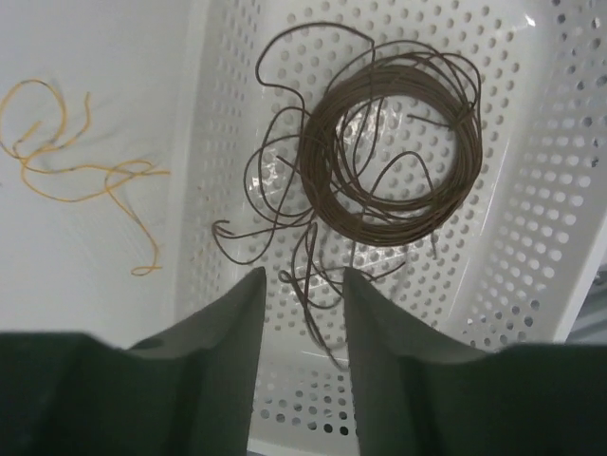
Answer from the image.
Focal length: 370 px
Distance of the surface at (x=522, y=139) from the lens (millimetres)? It's roughly 258 mm from the lens.
How far from the surface at (x=231, y=178) is the surface at (x=522, y=139) (millimetres)? I'd say 206 mm.
How far away does the surface at (x=44, y=251) sit from the point where this was shot (millimetres)? That's 300 mm.
Compute the depth of the surface at (x=231, y=178) in camera coordinates. In millimetres, please. Close to 258 mm.
